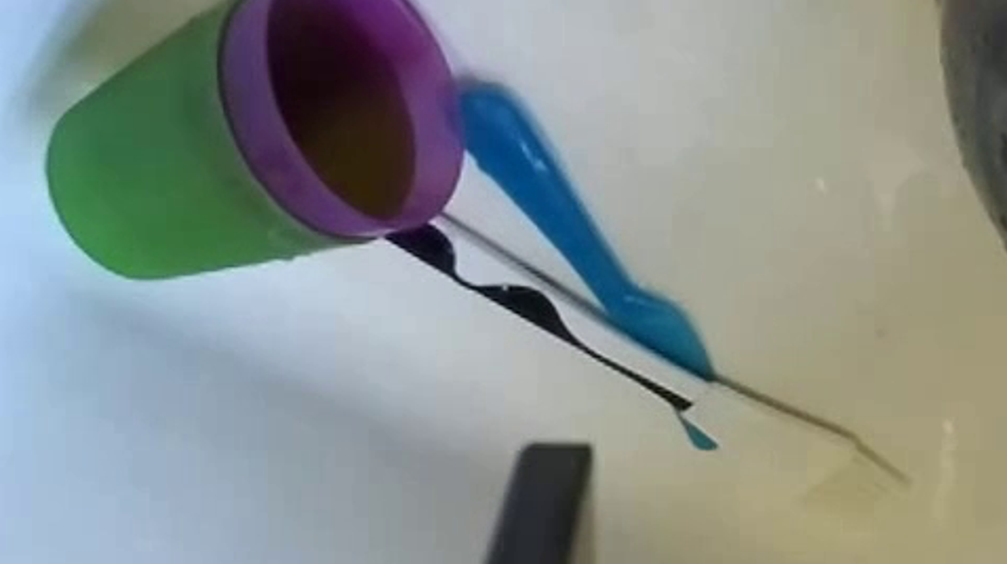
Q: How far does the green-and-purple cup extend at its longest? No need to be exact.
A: approx. 12 cm
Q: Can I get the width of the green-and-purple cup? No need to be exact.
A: approx. 7 cm
